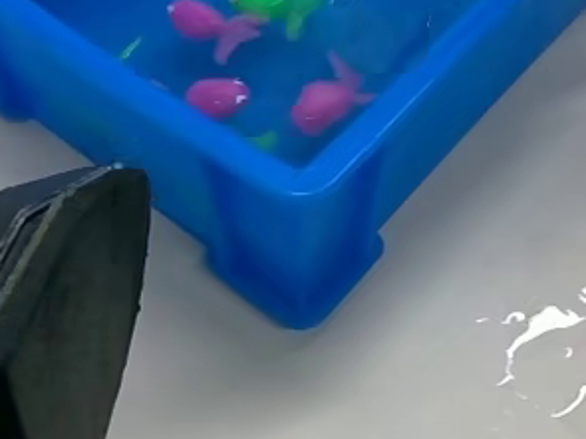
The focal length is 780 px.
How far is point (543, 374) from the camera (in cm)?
26.1
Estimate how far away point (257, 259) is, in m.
0.23
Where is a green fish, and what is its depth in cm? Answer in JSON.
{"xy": [261, 2], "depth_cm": 31.2}
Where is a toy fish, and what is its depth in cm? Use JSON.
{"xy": [328, 102], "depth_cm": 28.7}
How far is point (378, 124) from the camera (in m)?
0.21
